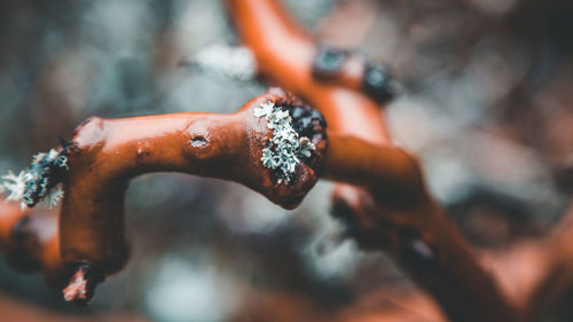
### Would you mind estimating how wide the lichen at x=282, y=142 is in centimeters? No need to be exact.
It measures about 1 cm.

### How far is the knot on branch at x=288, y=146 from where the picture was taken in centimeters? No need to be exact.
Around 9 cm.

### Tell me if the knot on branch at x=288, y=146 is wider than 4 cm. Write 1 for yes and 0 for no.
0

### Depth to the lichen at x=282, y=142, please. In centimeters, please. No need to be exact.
It's roughly 9 cm from the lens.

